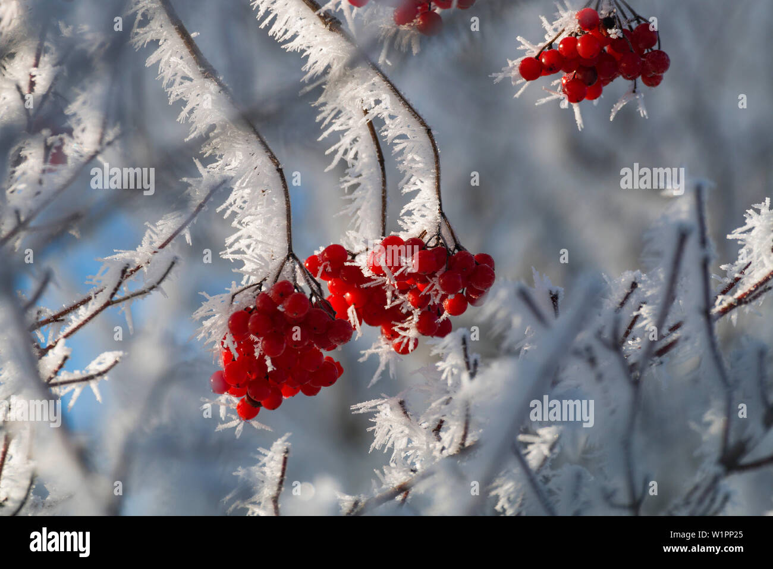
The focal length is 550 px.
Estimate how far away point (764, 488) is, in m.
0.193
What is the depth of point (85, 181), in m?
0.322
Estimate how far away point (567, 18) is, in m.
0.249
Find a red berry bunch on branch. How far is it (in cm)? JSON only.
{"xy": [404, 286], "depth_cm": 21.9}
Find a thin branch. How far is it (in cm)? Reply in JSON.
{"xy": [131, 271], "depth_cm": 22.9}
